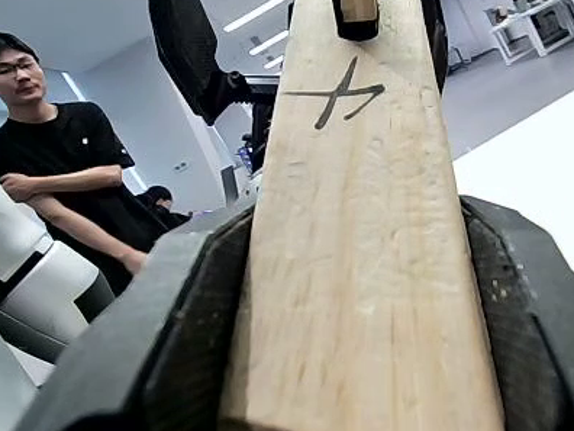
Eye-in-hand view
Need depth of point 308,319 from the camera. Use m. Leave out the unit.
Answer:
0.077
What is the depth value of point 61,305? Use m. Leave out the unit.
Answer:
0.329
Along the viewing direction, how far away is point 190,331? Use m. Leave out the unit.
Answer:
0.067
